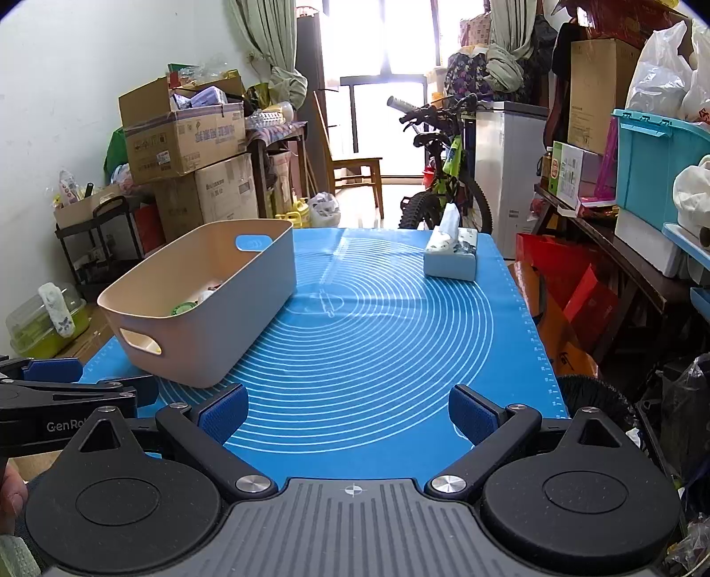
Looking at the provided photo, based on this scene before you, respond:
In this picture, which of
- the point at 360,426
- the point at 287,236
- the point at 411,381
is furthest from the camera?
the point at 287,236

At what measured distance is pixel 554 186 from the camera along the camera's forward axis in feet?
3.398

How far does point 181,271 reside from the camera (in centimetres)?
52.2

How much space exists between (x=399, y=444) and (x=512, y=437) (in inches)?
9.88

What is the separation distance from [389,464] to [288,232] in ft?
1.163

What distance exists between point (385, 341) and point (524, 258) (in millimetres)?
962

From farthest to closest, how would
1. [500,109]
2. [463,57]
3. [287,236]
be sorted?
1. [463,57]
2. [500,109]
3. [287,236]

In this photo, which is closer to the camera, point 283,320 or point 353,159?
point 283,320

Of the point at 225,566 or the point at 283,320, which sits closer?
the point at 225,566

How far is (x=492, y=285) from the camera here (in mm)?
544

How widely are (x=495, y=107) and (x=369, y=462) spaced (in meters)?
1.731

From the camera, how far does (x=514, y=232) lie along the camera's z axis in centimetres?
153.6

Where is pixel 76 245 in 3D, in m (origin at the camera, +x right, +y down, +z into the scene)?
(-1.210, -0.295, 1.049)

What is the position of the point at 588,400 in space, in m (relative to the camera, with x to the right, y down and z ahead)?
(0.501, 0.188, 0.567)

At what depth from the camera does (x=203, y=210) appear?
1.100 meters

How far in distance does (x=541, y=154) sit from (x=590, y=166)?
22.09 inches

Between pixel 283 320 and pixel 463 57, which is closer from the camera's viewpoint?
pixel 283 320

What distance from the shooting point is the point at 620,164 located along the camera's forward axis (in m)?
0.604

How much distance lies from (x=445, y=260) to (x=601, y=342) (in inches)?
21.41

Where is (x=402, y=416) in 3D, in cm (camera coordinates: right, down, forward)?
(5.0, 10.9, 33.3)

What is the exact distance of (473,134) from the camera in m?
1.867

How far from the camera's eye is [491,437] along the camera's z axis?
7.5 centimetres

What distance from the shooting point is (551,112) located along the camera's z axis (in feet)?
3.366
